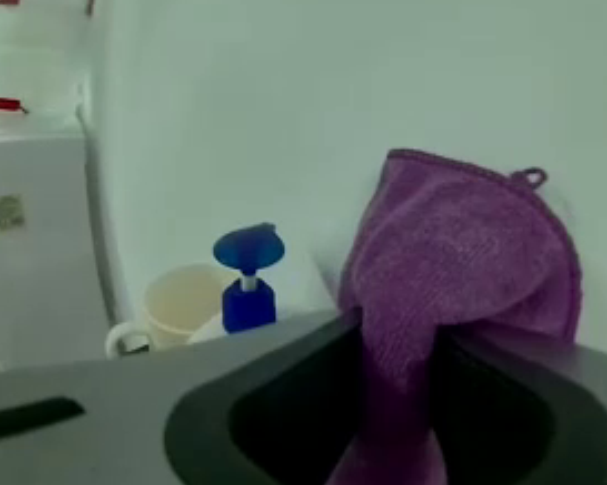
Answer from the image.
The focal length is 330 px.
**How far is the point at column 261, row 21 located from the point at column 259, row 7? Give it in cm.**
1.1 cm

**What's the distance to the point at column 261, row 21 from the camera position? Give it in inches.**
7.8 in

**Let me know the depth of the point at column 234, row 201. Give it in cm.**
27.7 cm

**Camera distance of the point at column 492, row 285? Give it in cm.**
8.9 cm

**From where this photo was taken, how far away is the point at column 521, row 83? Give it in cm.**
10.0 cm

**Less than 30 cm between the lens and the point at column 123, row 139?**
no

